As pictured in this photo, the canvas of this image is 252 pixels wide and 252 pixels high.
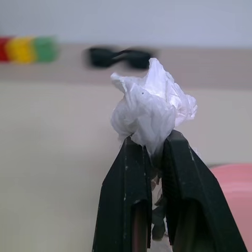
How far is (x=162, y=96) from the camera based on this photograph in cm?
8.7

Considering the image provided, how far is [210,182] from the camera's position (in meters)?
0.06

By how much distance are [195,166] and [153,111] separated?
24 mm

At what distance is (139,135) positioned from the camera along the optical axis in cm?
7.7

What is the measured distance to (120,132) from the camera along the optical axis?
0.298ft

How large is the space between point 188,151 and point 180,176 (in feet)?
0.04

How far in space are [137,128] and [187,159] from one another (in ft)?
0.07

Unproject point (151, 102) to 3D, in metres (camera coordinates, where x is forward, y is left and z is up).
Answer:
(0.077, -0.009, 0.009)

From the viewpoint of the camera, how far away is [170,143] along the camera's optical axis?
0.242 feet

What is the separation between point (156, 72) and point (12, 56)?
0.51 m

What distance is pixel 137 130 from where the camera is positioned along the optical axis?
79 mm

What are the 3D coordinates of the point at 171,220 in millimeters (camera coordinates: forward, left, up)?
(67, -15, -31)

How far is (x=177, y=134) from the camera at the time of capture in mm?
82

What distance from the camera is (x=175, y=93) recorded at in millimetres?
97

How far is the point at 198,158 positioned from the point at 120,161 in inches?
1.04

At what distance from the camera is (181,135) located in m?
0.08

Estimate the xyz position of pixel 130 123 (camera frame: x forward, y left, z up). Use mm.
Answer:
(82, -2, 1)
